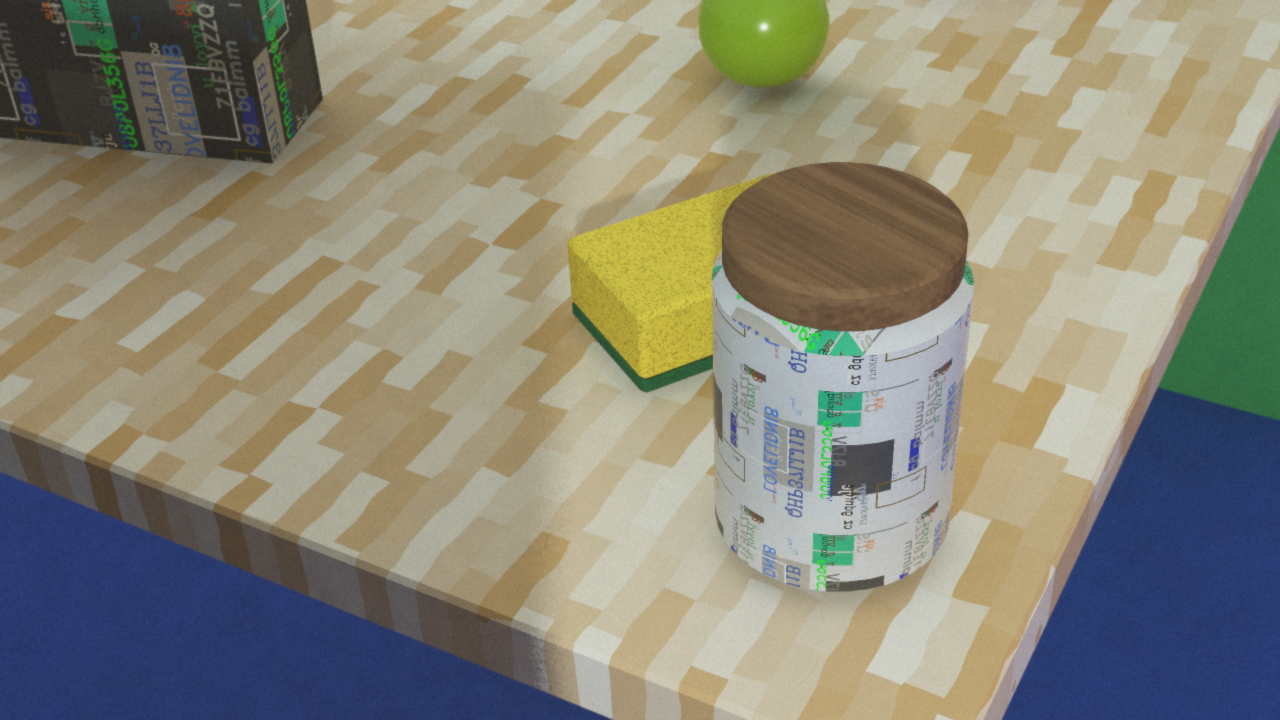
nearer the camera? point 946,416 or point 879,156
point 946,416
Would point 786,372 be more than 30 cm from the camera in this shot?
Yes.
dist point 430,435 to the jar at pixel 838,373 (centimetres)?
19.2
